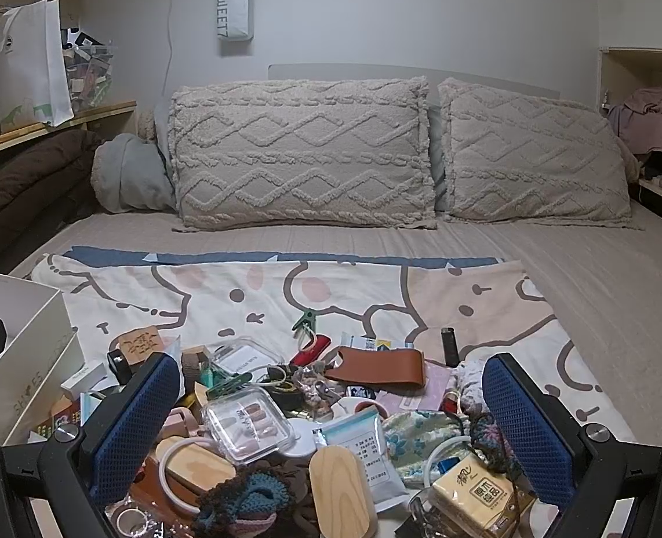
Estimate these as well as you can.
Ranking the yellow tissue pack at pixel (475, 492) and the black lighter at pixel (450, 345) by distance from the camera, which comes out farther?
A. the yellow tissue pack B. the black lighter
B. the black lighter
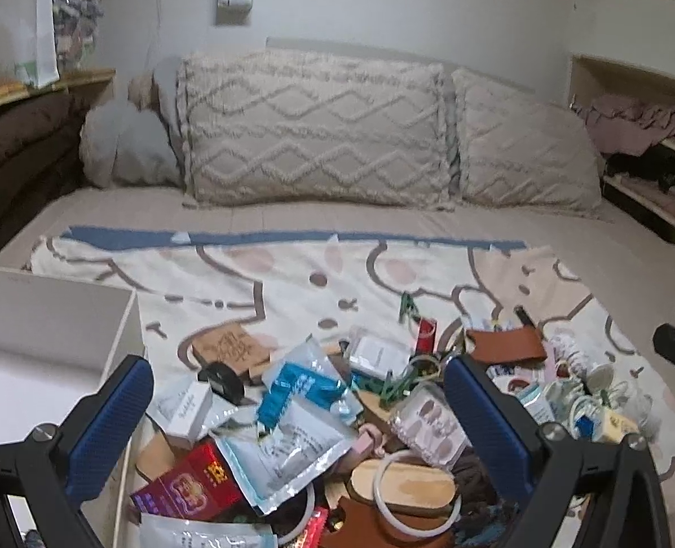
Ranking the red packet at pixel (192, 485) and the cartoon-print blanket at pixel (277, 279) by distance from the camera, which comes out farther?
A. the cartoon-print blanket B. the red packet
A. the cartoon-print blanket
